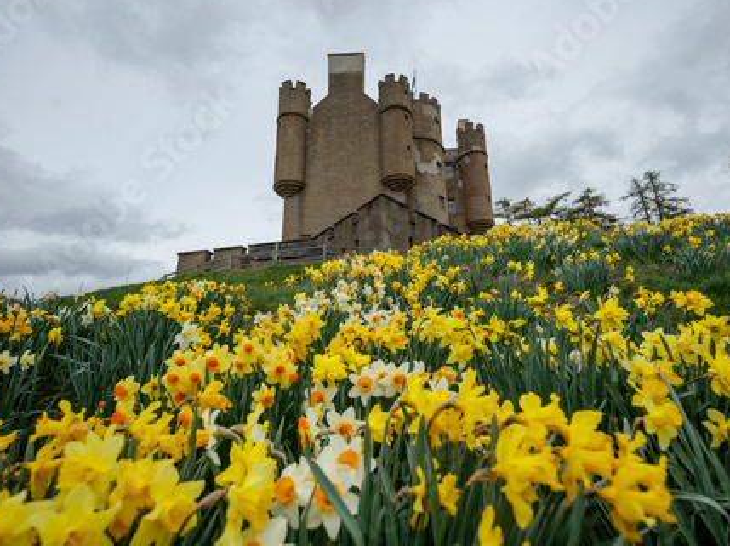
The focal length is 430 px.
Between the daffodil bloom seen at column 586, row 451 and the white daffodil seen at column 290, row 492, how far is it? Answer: 11.8 in.
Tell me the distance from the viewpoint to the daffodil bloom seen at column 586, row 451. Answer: 16.9 in.
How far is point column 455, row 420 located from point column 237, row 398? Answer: 9.8 in.
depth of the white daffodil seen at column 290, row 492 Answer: 17.1 in.
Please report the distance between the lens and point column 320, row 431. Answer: 18.0 in.
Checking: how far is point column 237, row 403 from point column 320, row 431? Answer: 4.3 in.
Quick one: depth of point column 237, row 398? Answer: 19.7 in.
